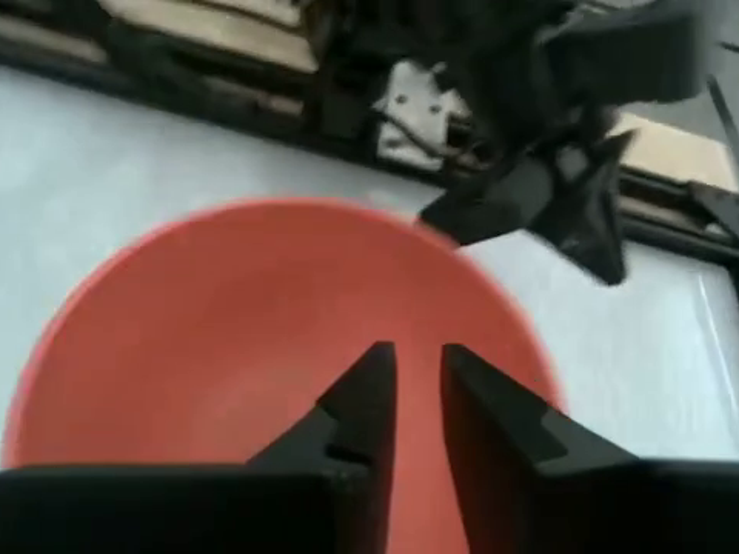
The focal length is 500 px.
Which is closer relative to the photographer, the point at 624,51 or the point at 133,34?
the point at 624,51

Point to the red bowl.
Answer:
[224, 339]

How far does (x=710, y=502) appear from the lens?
3.3 centimetres

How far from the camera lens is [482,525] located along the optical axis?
0.075 meters

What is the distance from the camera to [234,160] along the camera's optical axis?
388mm

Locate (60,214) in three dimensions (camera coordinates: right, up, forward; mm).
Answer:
(-206, 42, 329)

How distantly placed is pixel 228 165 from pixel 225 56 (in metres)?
0.092

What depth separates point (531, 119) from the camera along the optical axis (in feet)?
0.761

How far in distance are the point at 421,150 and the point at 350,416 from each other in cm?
34.6

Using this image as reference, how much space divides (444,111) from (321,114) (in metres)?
0.095

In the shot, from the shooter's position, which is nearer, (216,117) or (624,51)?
(624,51)

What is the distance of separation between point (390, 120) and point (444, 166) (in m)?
0.060

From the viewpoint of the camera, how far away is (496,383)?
8.1 centimetres

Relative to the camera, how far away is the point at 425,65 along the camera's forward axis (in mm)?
245

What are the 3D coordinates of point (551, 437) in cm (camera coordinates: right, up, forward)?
(2.3, -2.1, 6.3)

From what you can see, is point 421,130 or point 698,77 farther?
point 421,130

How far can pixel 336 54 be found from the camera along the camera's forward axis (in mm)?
330

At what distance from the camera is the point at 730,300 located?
43.5cm
